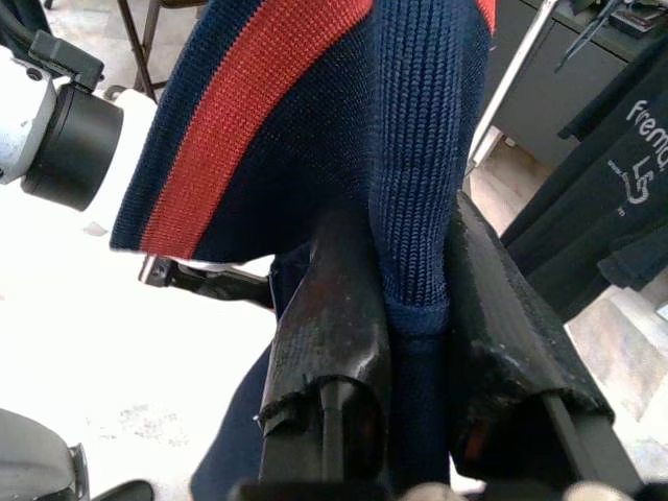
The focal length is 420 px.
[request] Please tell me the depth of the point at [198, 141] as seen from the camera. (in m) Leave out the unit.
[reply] 0.089
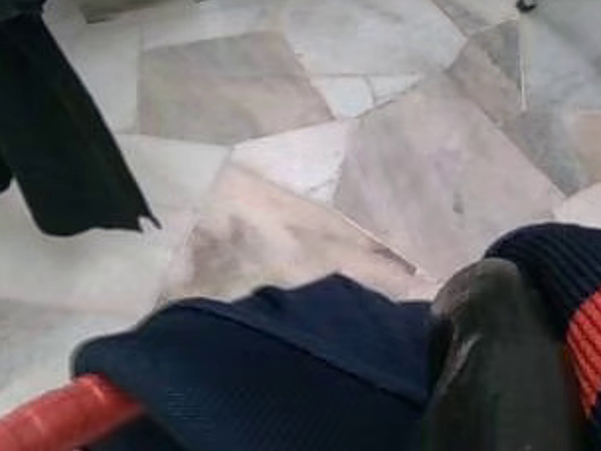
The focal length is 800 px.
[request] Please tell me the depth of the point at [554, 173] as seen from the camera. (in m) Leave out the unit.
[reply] 1.011
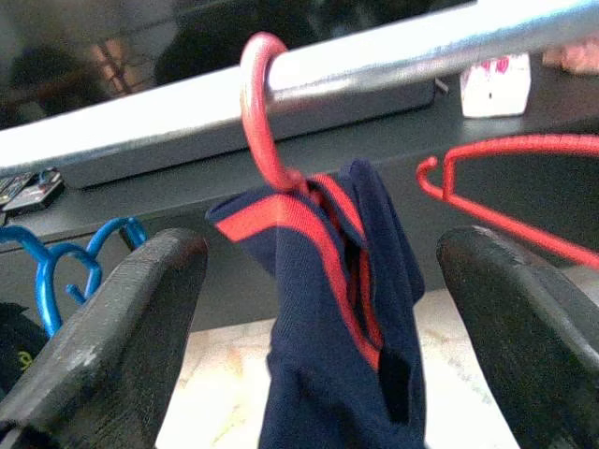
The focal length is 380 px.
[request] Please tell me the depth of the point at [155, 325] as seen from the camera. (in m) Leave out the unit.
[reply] 0.068
